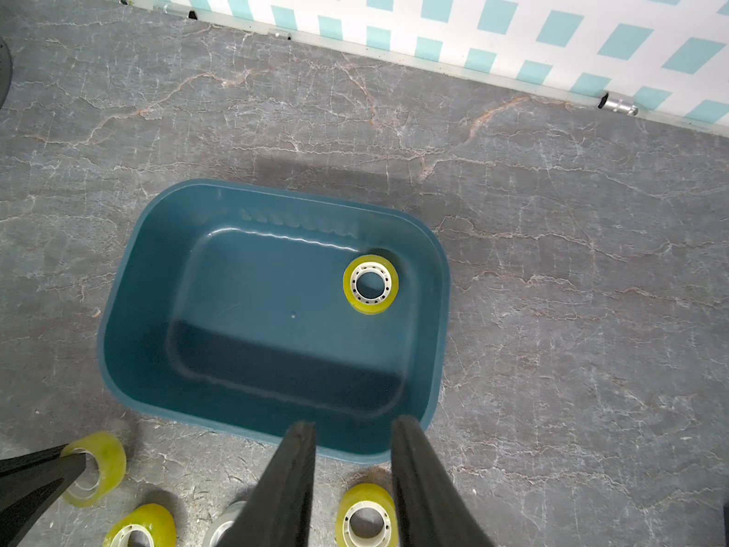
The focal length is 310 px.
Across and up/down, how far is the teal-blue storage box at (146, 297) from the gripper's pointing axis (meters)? left 0.176 m and down 0.048 m
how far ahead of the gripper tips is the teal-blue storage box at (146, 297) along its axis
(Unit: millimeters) 160 mm
